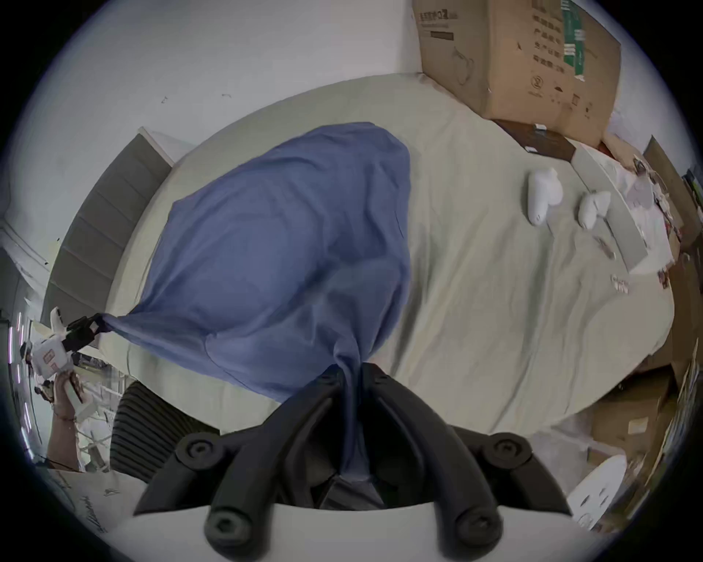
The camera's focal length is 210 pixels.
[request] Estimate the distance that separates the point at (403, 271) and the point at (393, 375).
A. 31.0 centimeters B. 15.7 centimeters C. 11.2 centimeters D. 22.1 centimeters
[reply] C
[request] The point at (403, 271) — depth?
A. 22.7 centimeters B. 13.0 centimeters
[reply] A
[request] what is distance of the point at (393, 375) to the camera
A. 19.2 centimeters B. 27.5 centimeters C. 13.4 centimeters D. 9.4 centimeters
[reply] A
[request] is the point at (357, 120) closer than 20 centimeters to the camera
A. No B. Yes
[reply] A
